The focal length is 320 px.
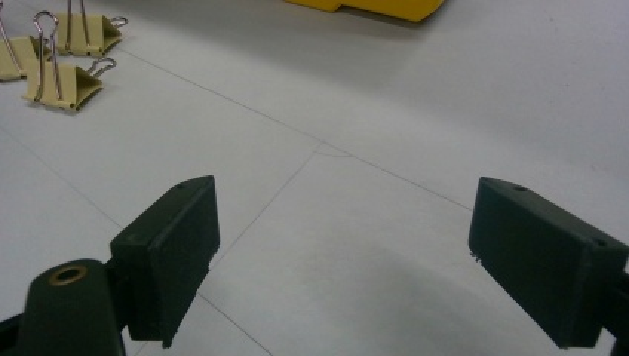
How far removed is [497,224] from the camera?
84 millimetres

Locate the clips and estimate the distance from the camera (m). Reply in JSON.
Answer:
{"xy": [63, 85], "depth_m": 0.197}

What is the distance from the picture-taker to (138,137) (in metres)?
0.182

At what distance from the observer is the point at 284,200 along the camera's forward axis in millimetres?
150

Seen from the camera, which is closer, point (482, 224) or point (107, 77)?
point (482, 224)

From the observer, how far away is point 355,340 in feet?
0.371

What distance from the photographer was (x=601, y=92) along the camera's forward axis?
0.178 m

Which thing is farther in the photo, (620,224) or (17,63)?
(17,63)

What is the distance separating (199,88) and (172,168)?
6.4cm

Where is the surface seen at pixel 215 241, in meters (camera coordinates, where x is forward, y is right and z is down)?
(0.091, -0.028, 0.018)

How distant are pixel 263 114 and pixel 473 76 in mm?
128

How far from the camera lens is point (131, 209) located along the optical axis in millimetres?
153

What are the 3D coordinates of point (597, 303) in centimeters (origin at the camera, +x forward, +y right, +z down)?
(6.3, 5.6, 2.5)

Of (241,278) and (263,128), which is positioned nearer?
(241,278)

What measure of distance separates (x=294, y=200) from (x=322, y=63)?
106mm

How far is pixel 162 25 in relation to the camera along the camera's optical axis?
25.5 cm

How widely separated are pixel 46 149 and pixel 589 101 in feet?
0.995

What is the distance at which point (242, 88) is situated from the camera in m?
0.201
